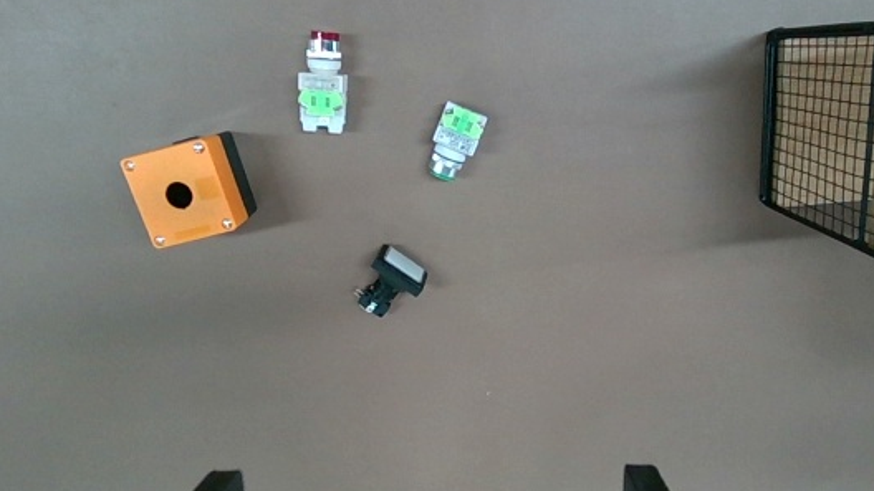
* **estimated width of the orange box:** 8.7 centimeters.
